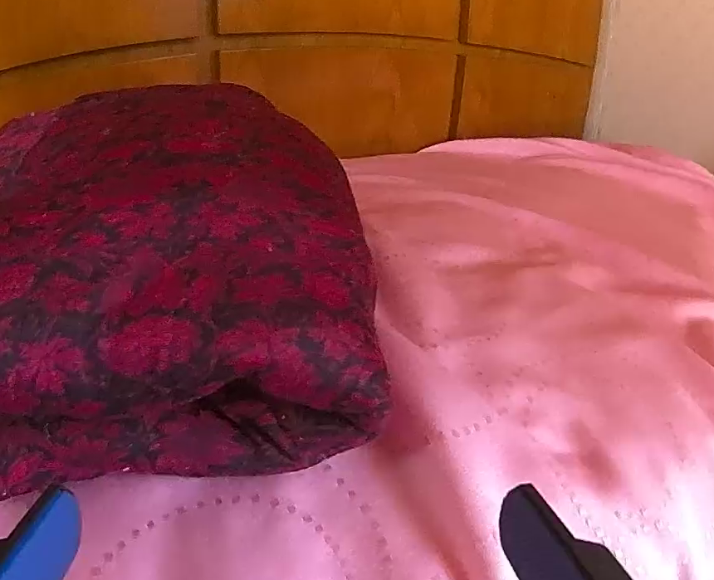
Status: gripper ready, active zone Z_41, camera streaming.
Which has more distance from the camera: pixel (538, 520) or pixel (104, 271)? Pixel (104, 271)
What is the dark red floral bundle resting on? a pink bed cover
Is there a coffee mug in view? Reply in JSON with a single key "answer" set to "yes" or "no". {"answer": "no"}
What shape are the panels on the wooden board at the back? roughly rectangular
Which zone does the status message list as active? Z_41
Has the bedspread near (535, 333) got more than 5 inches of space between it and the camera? Yep
